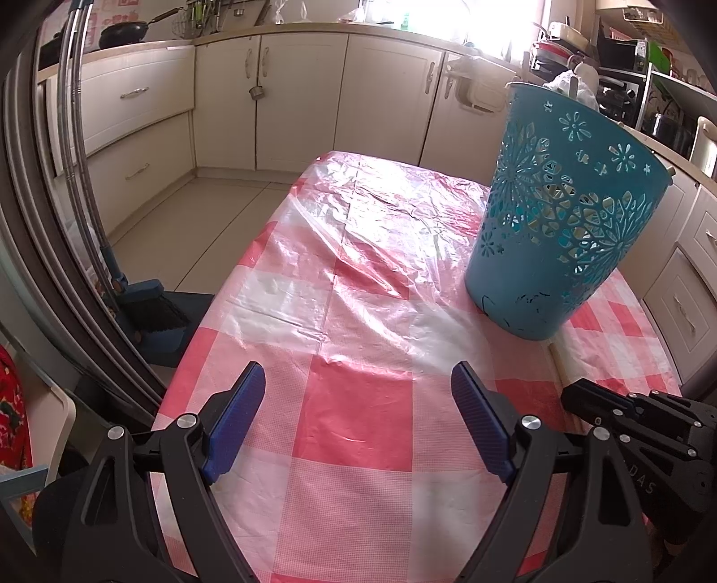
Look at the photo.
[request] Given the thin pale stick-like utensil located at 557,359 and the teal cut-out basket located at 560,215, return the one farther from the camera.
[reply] the thin pale stick-like utensil
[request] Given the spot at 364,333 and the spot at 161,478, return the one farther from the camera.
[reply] the spot at 364,333
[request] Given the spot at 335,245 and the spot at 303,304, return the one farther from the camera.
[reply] the spot at 335,245
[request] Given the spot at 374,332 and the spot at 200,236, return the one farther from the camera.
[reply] the spot at 200,236
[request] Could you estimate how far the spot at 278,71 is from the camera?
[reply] 82.5 centimeters
